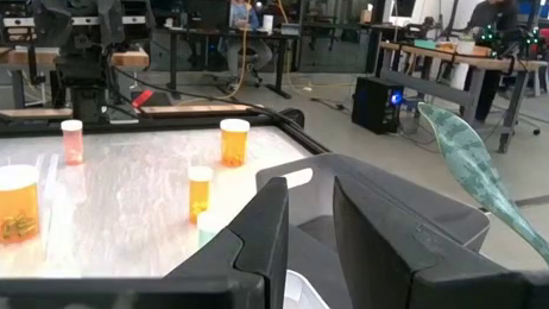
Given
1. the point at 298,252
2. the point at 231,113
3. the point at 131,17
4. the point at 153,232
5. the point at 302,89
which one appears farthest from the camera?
the point at 302,89

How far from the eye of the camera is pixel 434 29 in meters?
3.58

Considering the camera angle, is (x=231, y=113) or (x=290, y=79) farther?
(x=290, y=79)

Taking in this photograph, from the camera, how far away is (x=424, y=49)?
324.5 cm

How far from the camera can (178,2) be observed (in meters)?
4.43

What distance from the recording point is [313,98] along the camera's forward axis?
485.7cm

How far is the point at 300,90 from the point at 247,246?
513.5cm

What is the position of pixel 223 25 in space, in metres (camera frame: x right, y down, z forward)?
(-0.562, -1.444, 4.258)

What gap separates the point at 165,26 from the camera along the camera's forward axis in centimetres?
423.9

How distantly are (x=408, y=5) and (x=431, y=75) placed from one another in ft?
3.64

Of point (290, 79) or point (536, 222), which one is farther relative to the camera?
point (290, 79)

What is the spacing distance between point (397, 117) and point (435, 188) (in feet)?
4.13

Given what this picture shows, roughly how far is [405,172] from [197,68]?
3.08m

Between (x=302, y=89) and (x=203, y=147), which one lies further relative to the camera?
(x=302, y=89)

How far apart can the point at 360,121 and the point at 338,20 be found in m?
2.08

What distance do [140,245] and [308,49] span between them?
519.2cm

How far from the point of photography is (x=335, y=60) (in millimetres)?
5473

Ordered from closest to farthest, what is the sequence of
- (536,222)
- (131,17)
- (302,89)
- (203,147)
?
(131,17) < (203,147) < (536,222) < (302,89)

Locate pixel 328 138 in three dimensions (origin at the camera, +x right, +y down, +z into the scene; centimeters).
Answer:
(48.1, -14.6, 342.0)

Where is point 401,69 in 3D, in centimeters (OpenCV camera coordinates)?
(137.1, -92.1, 410.9)

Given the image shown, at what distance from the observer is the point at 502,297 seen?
3.9 cm

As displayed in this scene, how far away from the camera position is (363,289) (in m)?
0.08

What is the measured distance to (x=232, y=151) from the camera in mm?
600
